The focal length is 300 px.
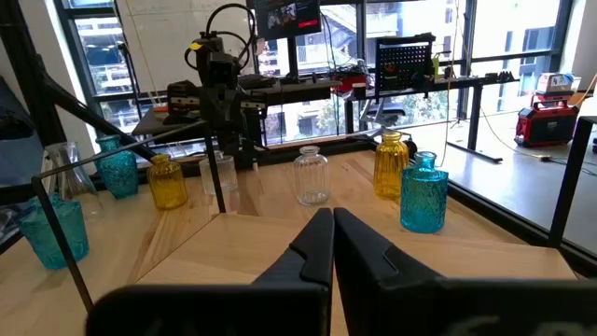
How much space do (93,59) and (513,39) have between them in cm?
487.0

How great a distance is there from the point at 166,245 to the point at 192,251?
12.5 cm

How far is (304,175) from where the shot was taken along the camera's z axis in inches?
21.29

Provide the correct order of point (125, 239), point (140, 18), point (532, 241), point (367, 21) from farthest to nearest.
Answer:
point (367, 21)
point (140, 18)
point (125, 239)
point (532, 241)

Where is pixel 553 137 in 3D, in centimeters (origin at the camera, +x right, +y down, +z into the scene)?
(268.2, -33.6, 324.2)

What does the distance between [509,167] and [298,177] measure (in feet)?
9.848

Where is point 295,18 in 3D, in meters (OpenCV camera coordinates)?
(-0.038, -0.610, 1.228)

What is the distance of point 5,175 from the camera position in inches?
88.24

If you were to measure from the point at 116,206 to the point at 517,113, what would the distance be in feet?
14.008

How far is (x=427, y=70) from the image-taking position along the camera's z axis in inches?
96.74

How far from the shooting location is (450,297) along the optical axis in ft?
0.117

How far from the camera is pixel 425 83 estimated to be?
2.507 meters

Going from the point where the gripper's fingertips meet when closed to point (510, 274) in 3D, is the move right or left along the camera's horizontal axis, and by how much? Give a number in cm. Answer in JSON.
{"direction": "right", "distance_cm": 18.1}

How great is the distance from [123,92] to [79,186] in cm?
310.4

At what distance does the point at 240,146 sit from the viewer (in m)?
0.763

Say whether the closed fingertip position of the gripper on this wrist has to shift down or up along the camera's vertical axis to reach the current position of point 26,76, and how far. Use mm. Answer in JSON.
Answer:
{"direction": "up", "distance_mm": 202}

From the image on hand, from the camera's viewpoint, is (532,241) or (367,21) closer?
(532,241)

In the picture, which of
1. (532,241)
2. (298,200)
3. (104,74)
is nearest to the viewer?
(532,241)

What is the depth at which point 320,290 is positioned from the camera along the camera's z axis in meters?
0.036

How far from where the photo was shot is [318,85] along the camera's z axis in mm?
1190

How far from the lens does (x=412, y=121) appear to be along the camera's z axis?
3.568 metres

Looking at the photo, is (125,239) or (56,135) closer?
(125,239)

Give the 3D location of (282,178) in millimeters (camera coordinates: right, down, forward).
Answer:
(-49, 22, 672)

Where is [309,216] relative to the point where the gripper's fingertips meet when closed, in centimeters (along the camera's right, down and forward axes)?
(-0.3, 6.0, 39.8)

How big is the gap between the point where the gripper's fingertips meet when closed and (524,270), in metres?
0.274

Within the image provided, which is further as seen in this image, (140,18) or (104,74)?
(104,74)

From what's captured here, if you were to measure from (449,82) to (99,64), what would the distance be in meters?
3.356
